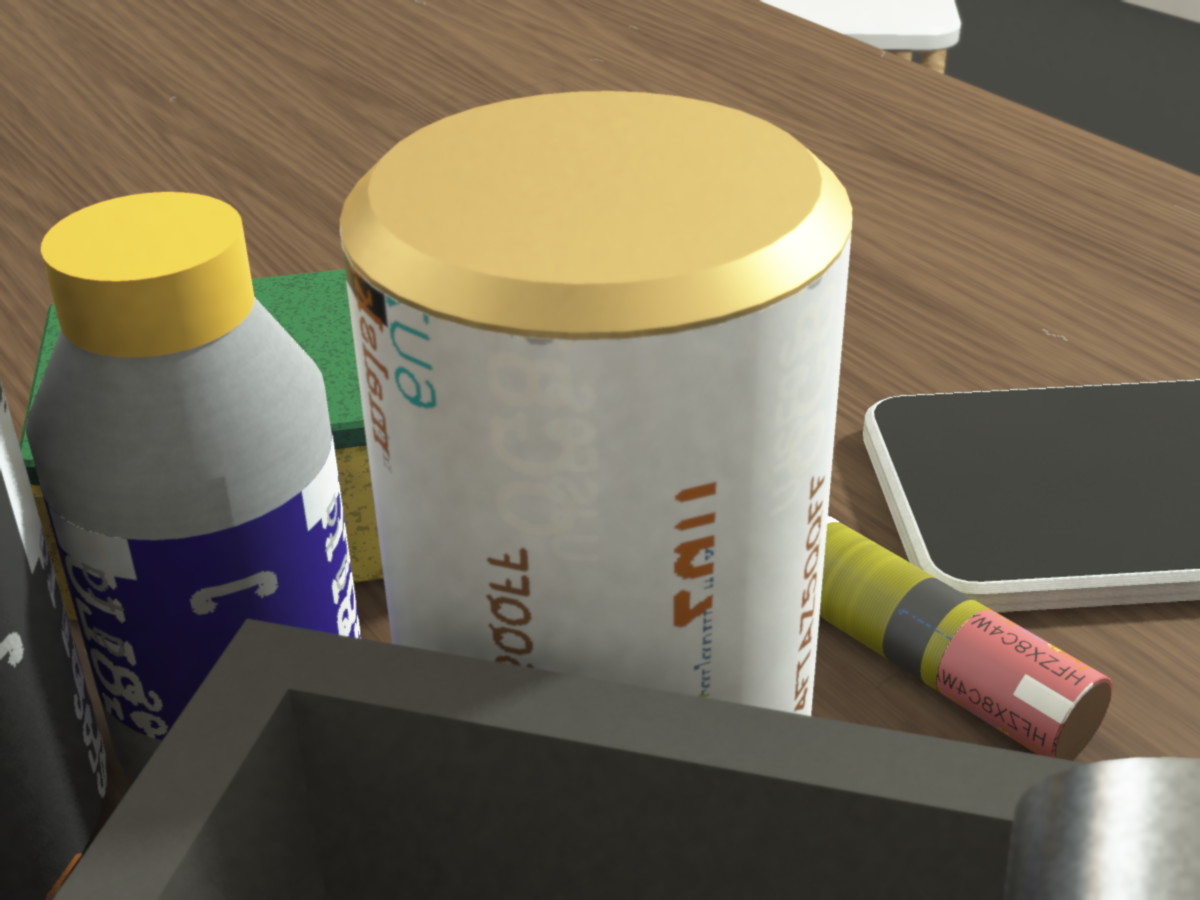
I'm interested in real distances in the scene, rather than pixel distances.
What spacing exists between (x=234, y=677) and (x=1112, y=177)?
0.373 meters

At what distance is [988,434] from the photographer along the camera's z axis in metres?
0.348

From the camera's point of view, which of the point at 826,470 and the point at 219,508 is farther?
the point at 219,508

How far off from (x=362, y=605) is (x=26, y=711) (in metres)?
0.091

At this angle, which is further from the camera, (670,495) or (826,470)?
(826,470)

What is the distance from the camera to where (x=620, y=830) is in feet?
0.610

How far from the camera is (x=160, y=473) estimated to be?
9.14 inches

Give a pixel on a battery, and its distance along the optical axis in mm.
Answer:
[961, 647], 278 mm

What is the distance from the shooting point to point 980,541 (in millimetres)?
316

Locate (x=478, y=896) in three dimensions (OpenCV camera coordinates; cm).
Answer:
(-1.6, 5.8, 20.0)

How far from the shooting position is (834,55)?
1.872 ft

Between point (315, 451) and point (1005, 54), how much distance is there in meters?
2.993

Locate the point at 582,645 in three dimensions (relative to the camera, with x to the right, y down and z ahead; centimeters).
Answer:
(-0.2, 2.5, 19.8)

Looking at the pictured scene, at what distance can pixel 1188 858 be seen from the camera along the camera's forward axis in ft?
0.334

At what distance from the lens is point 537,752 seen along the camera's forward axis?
18.2 cm

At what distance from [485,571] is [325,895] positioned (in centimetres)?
5.2

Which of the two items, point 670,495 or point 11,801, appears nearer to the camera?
point 670,495

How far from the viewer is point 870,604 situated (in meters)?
0.291
